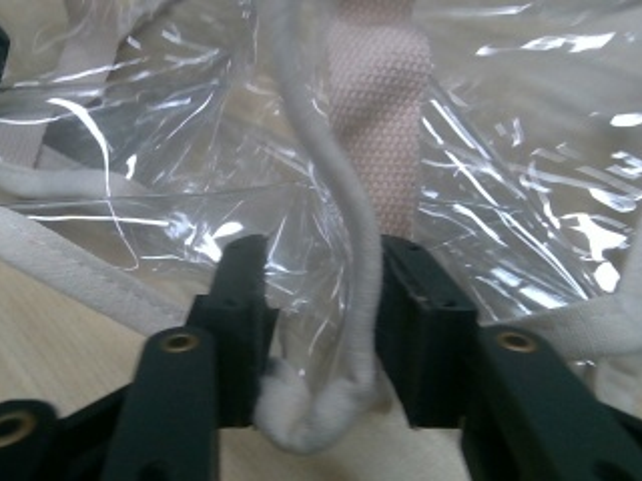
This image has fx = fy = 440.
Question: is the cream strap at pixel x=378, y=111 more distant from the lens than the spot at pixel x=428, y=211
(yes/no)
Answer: No

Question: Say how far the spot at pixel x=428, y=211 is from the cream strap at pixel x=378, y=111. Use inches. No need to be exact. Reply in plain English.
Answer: They're about 2 inches apart.

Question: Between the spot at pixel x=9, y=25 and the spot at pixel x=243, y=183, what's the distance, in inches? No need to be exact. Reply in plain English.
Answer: I'd say 7 inches.

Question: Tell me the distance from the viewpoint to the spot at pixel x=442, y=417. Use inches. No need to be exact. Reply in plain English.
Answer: 3 inches or so.

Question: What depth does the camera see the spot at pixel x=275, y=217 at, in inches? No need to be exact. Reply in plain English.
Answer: Its depth is about 6 inches.

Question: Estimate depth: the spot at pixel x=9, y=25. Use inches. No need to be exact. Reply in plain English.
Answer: The depth is 9 inches.

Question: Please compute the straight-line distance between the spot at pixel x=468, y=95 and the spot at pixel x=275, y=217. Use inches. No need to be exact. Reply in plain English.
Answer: I'd say 4 inches.

